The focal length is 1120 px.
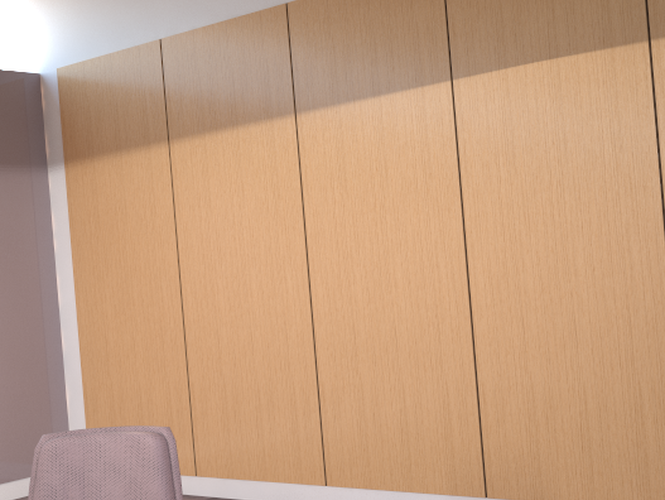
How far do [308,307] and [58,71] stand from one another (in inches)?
110

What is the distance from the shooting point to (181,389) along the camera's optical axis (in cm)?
740

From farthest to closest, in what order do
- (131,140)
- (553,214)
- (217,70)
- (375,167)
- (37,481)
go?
(131,140) → (217,70) → (375,167) → (553,214) → (37,481)

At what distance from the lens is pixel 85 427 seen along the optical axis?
802cm

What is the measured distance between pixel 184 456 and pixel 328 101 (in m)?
2.58

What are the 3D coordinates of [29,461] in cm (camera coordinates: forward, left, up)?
(782, 215, -150)

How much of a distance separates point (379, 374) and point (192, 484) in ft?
5.73

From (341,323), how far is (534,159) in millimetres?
1537

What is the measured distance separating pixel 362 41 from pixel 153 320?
244 cm

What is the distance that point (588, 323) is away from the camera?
5.67 metres

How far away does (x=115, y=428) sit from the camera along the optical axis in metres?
3.71

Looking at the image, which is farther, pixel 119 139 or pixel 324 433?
pixel 119 139

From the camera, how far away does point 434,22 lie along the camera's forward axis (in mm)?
6138

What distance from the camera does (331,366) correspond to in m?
6.64

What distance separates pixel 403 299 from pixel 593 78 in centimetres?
160

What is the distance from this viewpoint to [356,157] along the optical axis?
6481 millimetres

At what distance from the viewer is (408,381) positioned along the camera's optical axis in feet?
20.7

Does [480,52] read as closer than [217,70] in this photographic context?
Yes

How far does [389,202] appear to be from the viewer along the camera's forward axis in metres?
6.36

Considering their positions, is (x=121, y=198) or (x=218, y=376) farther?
(x=121, y=198)

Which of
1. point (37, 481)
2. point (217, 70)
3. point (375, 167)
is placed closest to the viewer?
point (37, 481)

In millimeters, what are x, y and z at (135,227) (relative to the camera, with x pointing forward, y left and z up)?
(7610, 1350, 151)

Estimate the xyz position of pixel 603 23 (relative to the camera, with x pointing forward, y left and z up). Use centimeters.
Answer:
(557, -132, 110)
